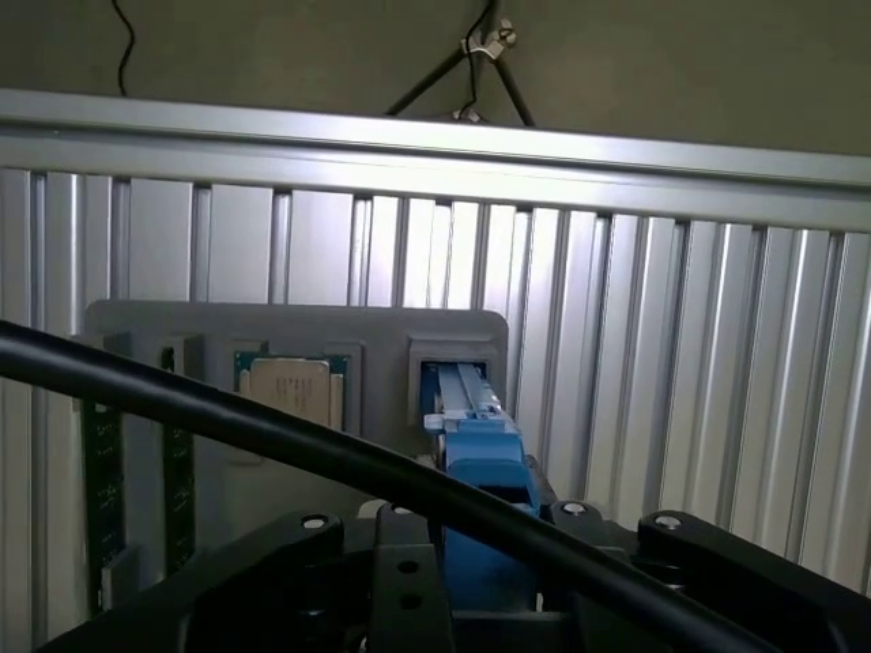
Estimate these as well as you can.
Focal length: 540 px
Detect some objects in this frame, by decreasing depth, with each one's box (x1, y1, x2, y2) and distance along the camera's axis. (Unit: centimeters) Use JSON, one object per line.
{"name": "black tripod", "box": [387, 19, 535, 127], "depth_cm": 69.4}
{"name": "green RAM module", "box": [161, 347, 196, 577], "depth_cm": 25.1}
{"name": "green RAM module", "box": [80, 401, 125, 615], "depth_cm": 24.9}

